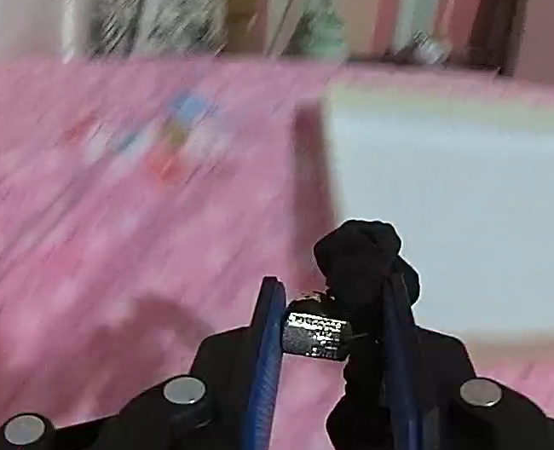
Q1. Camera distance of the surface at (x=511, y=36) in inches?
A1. 38.3 inches

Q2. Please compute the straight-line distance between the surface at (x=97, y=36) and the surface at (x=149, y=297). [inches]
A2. 19.4 inches

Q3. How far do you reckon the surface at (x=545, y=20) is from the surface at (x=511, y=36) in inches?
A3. 3.3 inches

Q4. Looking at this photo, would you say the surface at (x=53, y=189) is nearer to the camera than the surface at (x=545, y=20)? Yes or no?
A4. yes

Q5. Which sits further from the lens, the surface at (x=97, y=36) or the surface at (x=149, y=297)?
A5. the surface at (x=97, y=36)

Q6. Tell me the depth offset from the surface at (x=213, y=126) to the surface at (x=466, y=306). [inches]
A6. -4.2 inches

